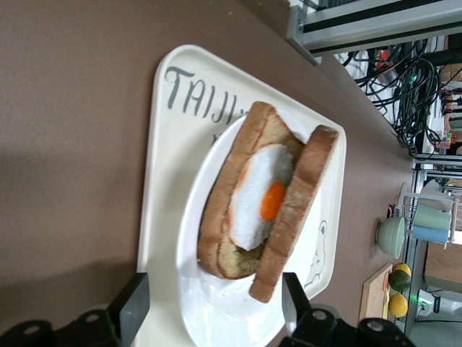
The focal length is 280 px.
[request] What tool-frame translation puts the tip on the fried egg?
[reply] Right by 0.033 m, up by 0.058 m, forward by 0.045 m
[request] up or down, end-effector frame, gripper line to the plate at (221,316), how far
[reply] Down by 0.066 m
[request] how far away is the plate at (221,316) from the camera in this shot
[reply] 0.243 m
